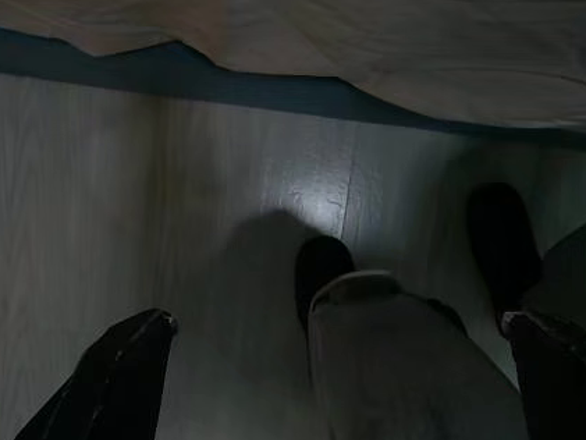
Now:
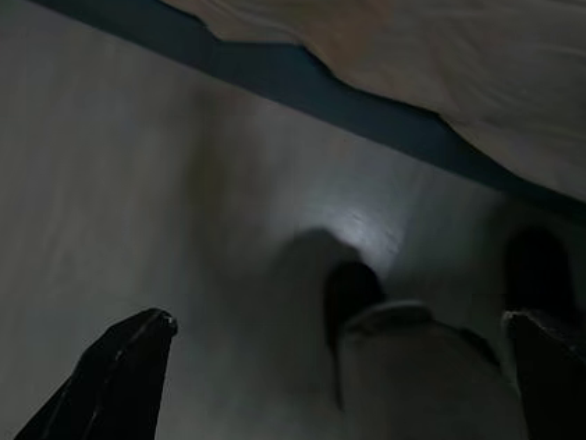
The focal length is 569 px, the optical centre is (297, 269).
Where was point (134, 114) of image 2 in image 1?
[49, 146]
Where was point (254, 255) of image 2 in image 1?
[206, 254]
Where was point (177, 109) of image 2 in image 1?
[90, 129]
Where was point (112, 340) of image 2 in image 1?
on the gripper
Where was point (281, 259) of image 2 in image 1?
[234, 251]
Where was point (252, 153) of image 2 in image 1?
[177, 154]
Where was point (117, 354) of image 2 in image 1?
on the gripper
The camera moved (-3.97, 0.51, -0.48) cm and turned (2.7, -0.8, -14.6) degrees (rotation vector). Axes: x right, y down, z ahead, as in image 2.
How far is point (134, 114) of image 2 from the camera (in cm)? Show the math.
Same point in image 1: (49, 146)
Lens distortion: small
Without the rotation = (49, 146) rotated by (-2.7, 0.8, 14.6) degrees = (96, 118)
Disparity in x = 96 - 134 = -38 px
Pixels from centre = 96 - 297 = -201 px
Depth = (focal length · move right - pixels from centre · move ahead) / disparity = (569 · (-3.97) - (-201) · (-0.48)) / (-38) = (-2258.93 - 96.48) / (-38) = -2355.41 / (-38) = 62.0 cm
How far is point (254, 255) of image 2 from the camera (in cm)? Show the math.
Same point in image 1: (206, 254)
Lens distortion: small
Without the rotation = (206, 254) rotated by (-2.7, 0.8, 14.6) degrees = (217, 259)
Disparity in x = 217 - 254 = -37 px
Pixels from centre = 217 - 297 = -80 px
Depth = (focal length · move right - pixels from centre · move ahead) / disparity = (569 · (-3.97) - (-80) · (-0.48)) / (-37) = (-2258.93 - 38.4) / (-37) = -2297.33 / (-37) = 62.1 cm
